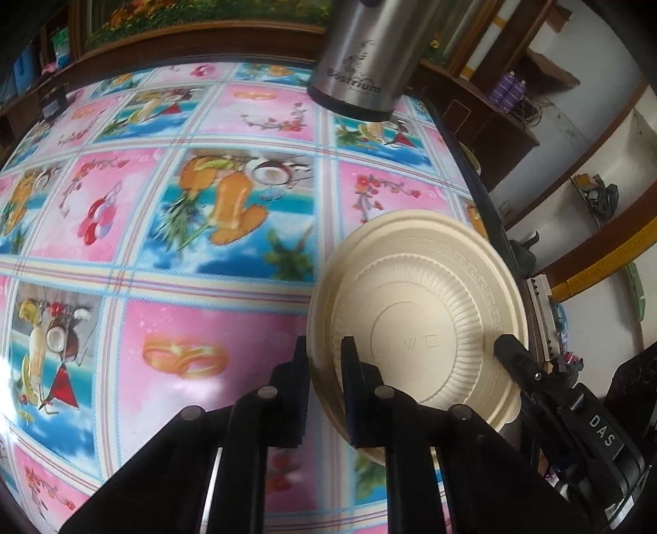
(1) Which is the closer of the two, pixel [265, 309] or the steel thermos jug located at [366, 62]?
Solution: pixel [265, 309]
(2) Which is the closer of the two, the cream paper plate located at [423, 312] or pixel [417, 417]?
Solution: pixel [417, 417]
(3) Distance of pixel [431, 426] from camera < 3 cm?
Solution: no
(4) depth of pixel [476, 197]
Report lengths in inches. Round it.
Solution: 10 in
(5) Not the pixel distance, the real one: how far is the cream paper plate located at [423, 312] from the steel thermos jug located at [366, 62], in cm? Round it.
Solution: 27 cm
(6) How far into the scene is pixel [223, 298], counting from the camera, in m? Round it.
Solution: 0.14 m
